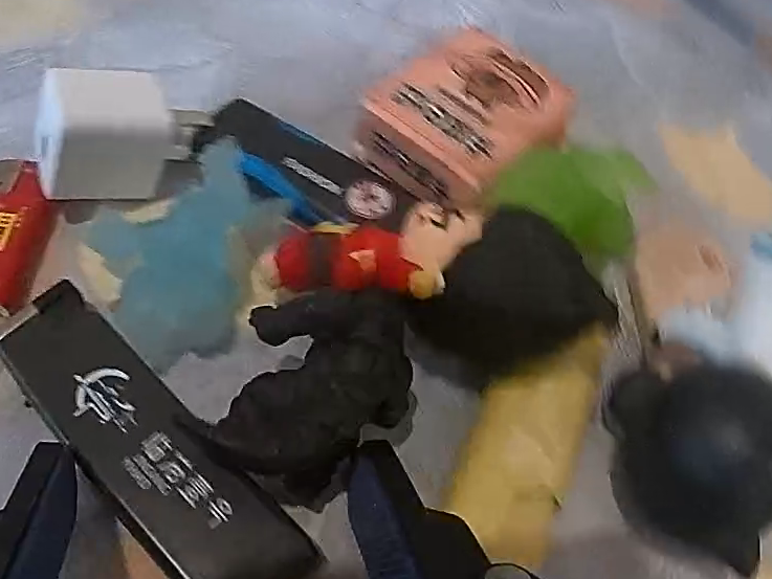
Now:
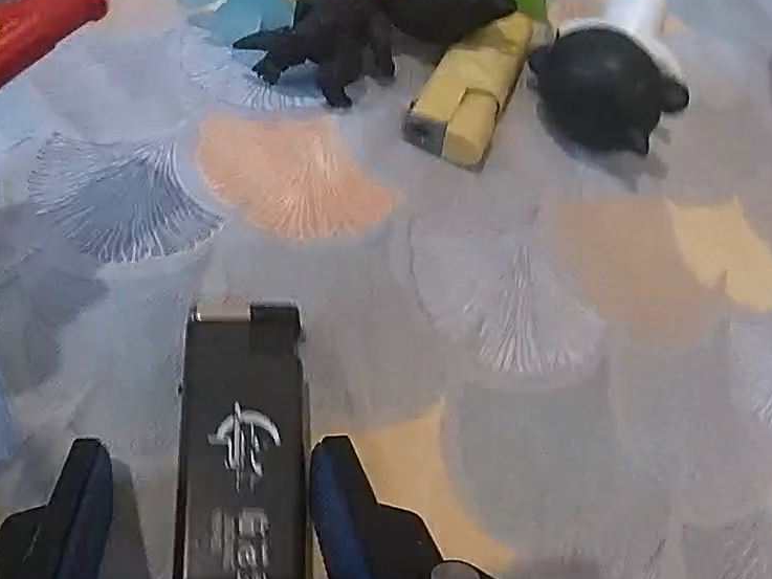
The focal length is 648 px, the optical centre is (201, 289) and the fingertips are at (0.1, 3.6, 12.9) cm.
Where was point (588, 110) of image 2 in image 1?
[690, 505]
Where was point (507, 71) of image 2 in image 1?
[576, 424]
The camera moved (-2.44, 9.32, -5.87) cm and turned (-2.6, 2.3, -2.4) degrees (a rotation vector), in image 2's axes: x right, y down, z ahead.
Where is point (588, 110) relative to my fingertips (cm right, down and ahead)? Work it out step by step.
Match in image 1: (690, 505)
Lens distortion: too large to triangulate
Depth by eye ≈ 15.4 cm
Right of the camera ≈ 10.9 cm
Down from the camera ≈ -5.1 cm
From the fingertips = (right, down, depth) − fingertips = (10.9, -5.1, 15.4) − (0.1, 3.6, 12.9) = (10.8, -8.7, 2.5) cm
Between the fingers? no
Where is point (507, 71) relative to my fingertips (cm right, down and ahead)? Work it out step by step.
Match in image 1: (576, 424)
Lens distortion: too large to triangulate
Depth by eye ≈ 17.4 cm
Right of the camera ≈ 9.3 cm
Down from the camera ≈ -6.7 cm
From the fingertips = (right, down, depth) − fingertips = (9.3, -6.7, 17.4) − (0.1, 3.6, 12.9) = (9.2, -10.3, 4.5) cm
Between the fingers? no
